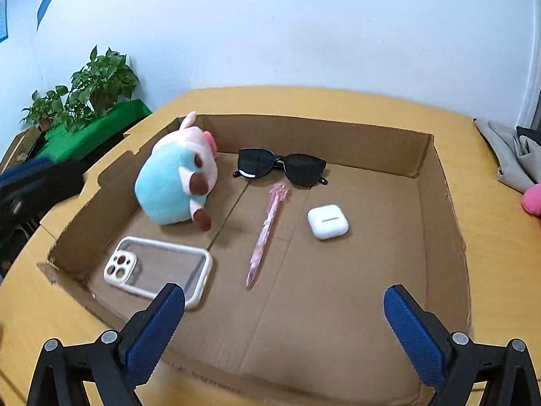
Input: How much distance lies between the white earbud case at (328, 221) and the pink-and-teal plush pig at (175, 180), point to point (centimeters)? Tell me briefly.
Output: Best guess: 18.5 centimeters.
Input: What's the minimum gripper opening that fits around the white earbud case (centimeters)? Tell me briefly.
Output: 4.5 centimeters or so.
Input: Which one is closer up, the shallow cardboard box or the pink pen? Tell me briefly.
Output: It looks like the shallow cardboard box is nearer.
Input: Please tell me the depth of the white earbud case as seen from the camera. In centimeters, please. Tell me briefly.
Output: 28.5 centimeters from the camera.
